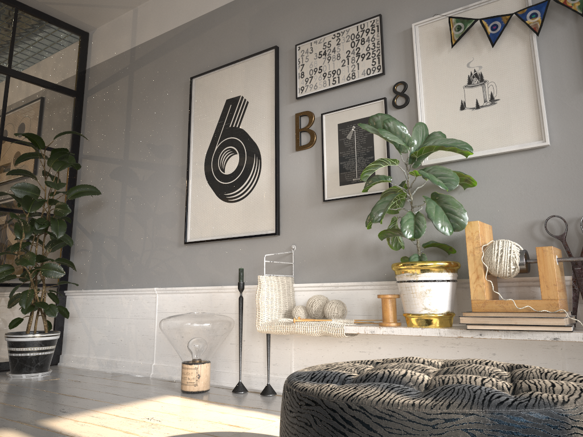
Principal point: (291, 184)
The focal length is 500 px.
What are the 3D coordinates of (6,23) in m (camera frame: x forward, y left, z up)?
(4.18, 2.36, 1.34)

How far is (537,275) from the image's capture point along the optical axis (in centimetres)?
217

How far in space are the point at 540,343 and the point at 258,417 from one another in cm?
125

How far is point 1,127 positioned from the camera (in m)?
4.02

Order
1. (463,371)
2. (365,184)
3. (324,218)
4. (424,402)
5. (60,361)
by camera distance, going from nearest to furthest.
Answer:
1. (424,402)
2. (463,371)
3. (365,184)
4. (324,218)
5. (60,361)

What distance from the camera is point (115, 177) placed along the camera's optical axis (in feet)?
13.6

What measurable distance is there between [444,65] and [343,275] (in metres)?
1.22

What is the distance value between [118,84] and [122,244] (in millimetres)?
1410

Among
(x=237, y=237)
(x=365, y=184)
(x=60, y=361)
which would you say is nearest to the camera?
(x=365, y=184)

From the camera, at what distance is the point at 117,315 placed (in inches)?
150

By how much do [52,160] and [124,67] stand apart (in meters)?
1.06

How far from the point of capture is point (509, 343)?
2.18 meters

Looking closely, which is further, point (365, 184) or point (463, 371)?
point (365, 184)

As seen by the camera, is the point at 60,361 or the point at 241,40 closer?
the point at 241,40

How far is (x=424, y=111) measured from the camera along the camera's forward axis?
2.59m

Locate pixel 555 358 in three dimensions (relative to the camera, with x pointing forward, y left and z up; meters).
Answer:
(2.07, -1.09, -0.72)

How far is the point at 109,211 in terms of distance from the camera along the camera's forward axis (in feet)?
13.5

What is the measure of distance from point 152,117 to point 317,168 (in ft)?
5.49

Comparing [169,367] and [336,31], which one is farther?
[169,367]

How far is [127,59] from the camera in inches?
171

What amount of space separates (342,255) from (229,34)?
185 centimetres

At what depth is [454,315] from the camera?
2158mm

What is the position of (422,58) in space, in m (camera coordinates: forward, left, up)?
(2.65, -0.69, 0.66)
